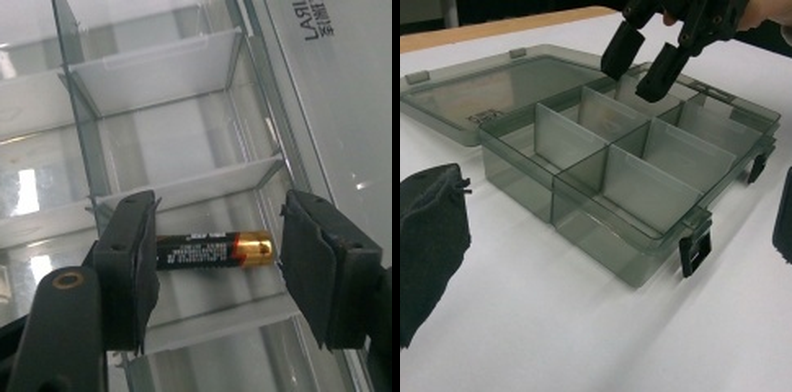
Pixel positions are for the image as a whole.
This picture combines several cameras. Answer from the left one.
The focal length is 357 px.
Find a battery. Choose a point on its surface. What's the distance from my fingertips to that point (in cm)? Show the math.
Where the fingertips would meet: at (216, 216), depth ~ 11.2 cm
Battery: at (214, 248), depth ~ 14.2 cm
Forward = object depth - fingertip depth = 14.2 - 11.2 = 3.0 cm
Right of the fingertips ~ 0.2 cm
Down from the fingertips ~ 1.5 cm
Straight-line distance = sqrt(forward**2 + right**2 + down**2) = sqrt(3.0**2 + 0.2**2 + 1.5**2) = 3.4 cm
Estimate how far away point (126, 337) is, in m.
0.065
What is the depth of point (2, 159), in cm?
15.9
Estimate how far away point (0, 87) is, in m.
0.122
